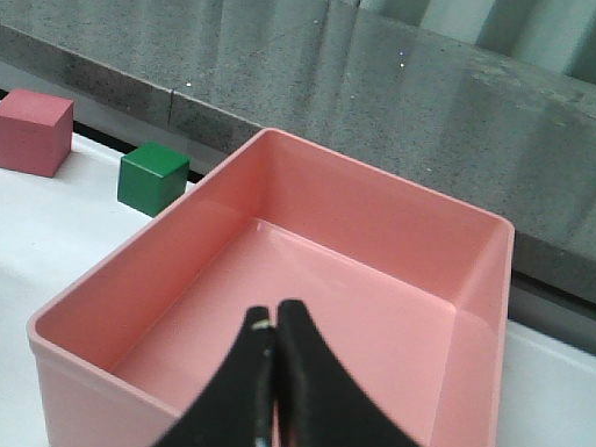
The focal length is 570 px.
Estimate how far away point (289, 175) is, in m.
0.547
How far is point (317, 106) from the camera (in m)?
0.635
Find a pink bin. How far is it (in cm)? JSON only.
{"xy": [275, 136], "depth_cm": 53.4}
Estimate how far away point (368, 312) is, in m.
0.503
